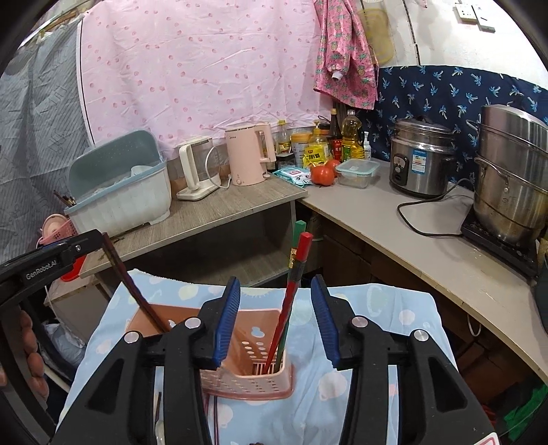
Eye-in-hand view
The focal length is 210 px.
(1) Along the optical axis, what's the offset from pixel 231,288 to pixel 439,291, in cm? Round it. Leave out the unit.
Solution: 22
(2) What's the depth of pixel 377,213 in this frame, in cm? Round it. Leave out the unit.
Solution: 58
(3) How far is pixel 251,267 from where the picture was taken, in cm? Round it. Leave out the unit.
Solution: 94
(4) Please report the distance between the lens and pixel 368,344. [cm] Round it. Leave out the unit.
Solution: 6
(5) Let me know the depth of pixel 313,367. [cm] Round it. Leave out the unit.
Solution: 27
(6) Let me know the depth of pixel 281,51. [cm] Round it. Leave out the unit.
Solution: 78
